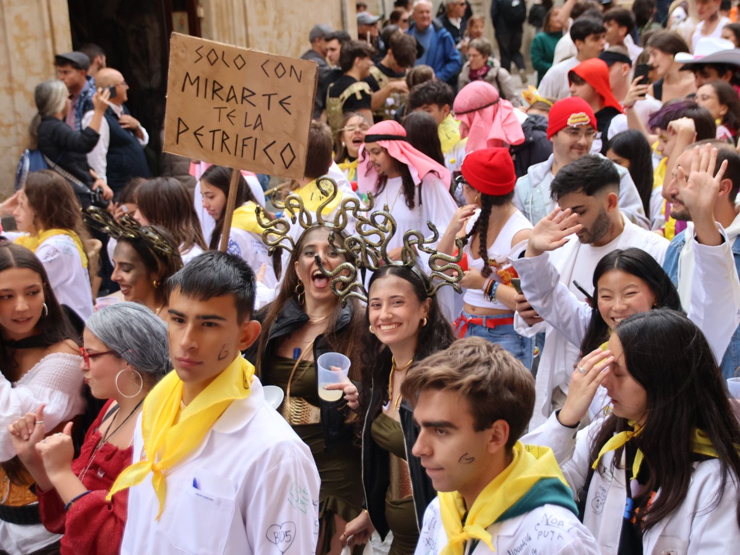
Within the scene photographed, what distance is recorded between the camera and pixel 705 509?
2.67 metres

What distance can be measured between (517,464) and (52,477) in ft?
5.51

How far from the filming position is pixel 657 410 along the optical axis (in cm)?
283

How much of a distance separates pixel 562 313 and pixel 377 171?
9.75ft

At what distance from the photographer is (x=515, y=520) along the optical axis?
7.79ft

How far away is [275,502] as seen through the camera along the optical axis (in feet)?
8.35

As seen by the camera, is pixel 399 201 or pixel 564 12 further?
pixel 564 12

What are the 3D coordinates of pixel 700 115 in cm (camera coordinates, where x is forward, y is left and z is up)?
(598, -224, 110)

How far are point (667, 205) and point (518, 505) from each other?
408 centimetres

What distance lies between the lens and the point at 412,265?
3.84 metres

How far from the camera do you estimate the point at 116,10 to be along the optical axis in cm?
1257

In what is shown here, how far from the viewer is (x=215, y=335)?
2791 mm

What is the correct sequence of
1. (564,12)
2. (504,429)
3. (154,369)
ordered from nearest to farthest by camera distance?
1. (504,429)
2. (154,369)
3. (564,12)

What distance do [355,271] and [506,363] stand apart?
1508 millimetres

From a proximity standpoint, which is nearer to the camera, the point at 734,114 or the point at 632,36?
the point at 734,114

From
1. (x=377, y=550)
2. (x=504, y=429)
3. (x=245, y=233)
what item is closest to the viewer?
(x=504, y=429)

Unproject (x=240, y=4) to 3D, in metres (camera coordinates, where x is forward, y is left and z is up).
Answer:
(12.03, 1.77, 3.74)

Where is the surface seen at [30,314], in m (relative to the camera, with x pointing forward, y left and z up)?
(4.09, 1.59, -0.17)

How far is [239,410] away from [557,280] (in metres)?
2.14

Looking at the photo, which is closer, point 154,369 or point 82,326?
point 154,369

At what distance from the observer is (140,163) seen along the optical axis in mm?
9573

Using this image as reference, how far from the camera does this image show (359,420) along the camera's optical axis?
13.0 ft

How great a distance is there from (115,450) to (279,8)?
10243mm
